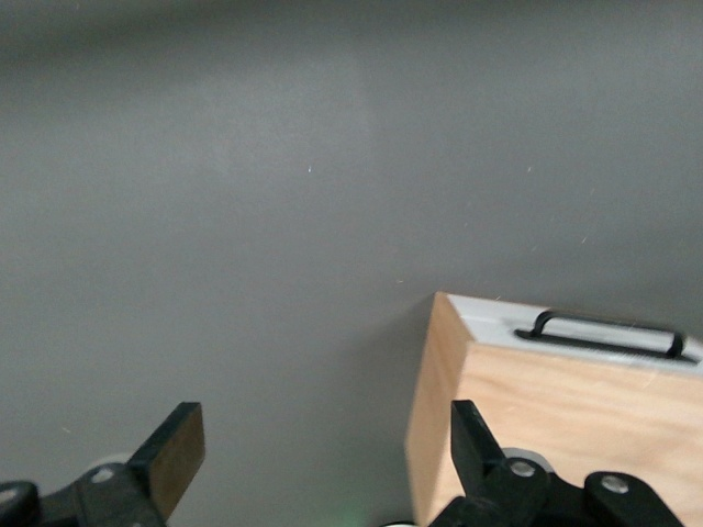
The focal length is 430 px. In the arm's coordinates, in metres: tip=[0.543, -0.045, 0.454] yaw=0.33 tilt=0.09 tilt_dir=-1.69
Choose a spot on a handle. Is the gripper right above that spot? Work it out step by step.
Handle: pixel (607, 346)
Where the gripper would land: (360, 257)
Gap right in the image ~ 0.280 m
Gap up in the image ~ -0.082 m
Image right, in the arm's axes = (cos(yaw), sin(yaw)) = (cos(0.33), sin(0.33)) = (0.946, 0.324)
Image up, in the arm's axes = (-sin(yaw), cos(yaw)) = (-0.324, 0.946)
Move = gap right * image right + gap up * image up = 0.280 * (0.946, 0.324) + (-0.082) * (-0.324, 0.946) = (0.291, 0.013) m
Target = tip + move = (0.543, -0.045) + (0.291, 0.013) = (0.834, -0.032) m
Length of the move = sqrt(0.291**2 + 0.013**2) = 0.291 m
Lined up (within 0.02 m)? 0.291 >= 0.02, so no
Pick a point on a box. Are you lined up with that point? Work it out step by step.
Box: pixel (549, 417)
Where the gripper would land: (360, 257)
Gap right in the image ~ 0.197 m
Gap up in the image ~ -0.138 m
Image right, in the arm's axes = (cos(yaw), sin(yaw)) = (cos(0.33), sin(0.33)) = (0.946, 0.324)
Image up, in the arm's axes = (-sin(yaw), cos(yaw)) = (-0.324, 0.946)
Move = gap right * image right + gap up * image up = 0.197 * (0.946, 0.324) + (-0.138) * (-0.324, 0.946) = (0.231, -0.067) m
Target = tip + move = (0.543, -0.045) + (0.231, -0.067) = (0.774, -0.112) m
Length of the move = sqrt(0.231**2 + (-0.067)**2) = 0.241 m
Lined up (within 0.02 m)? 0.241 >= 0.02, so no
